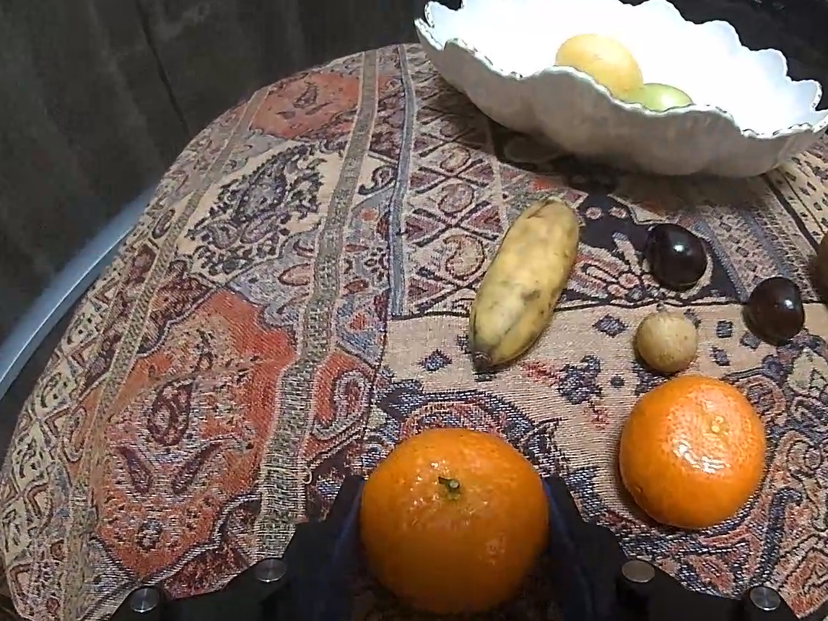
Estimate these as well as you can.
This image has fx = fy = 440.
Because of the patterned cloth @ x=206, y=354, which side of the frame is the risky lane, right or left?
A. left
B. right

A.

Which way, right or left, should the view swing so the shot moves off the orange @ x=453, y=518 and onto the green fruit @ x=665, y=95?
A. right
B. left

A.

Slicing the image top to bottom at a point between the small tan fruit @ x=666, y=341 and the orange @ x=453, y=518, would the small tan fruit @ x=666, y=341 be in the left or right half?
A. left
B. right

B.

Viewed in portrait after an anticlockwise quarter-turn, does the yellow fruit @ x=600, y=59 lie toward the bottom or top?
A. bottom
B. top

B.

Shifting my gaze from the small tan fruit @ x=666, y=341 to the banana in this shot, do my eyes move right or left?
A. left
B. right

A.

